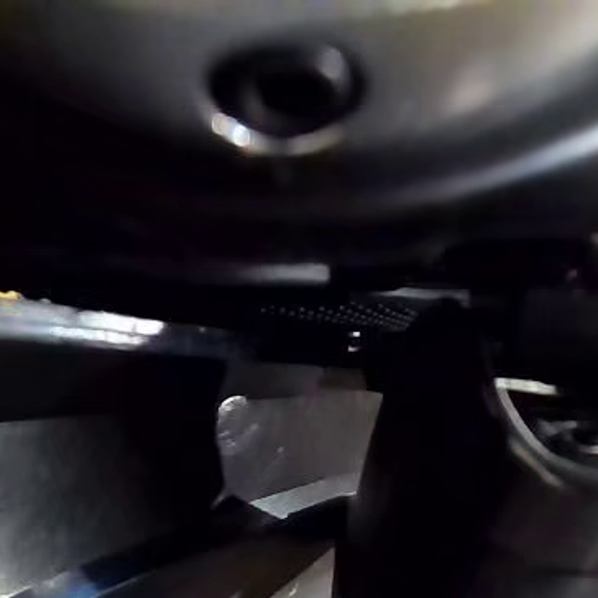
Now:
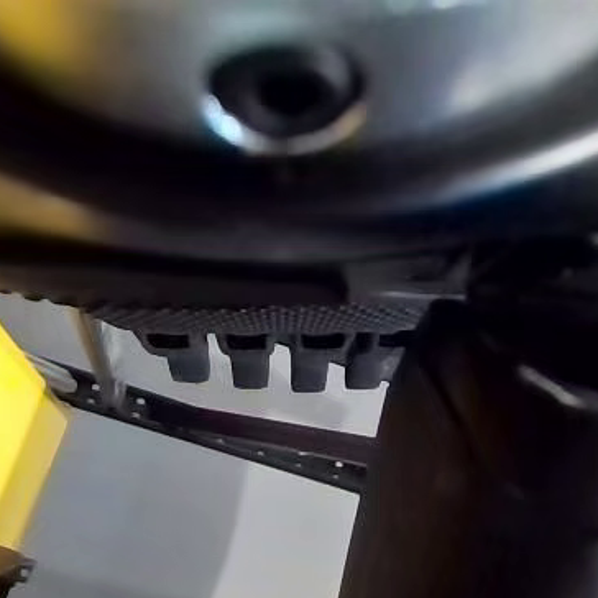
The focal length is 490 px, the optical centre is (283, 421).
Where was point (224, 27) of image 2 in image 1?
moved
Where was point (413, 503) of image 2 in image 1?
on the gripper
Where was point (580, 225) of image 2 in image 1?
on the gripper
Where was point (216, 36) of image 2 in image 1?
moved
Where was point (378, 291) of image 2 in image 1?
on the gripper
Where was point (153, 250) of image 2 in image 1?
on the gripper
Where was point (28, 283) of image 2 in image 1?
on the gripper
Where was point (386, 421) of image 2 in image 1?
on the gripper
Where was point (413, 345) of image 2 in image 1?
on the gripper
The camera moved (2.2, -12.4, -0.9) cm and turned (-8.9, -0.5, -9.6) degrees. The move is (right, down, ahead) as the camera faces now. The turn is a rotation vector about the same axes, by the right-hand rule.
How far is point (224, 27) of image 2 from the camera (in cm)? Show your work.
Same point in image 1: it moved, so can't triangulate
Estimated depth: about 4.0 cm
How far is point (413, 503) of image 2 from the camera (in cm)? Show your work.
Same point in image 1: it moves with the camera, so can't triangulate
Estimated depth: about 6.1 cm
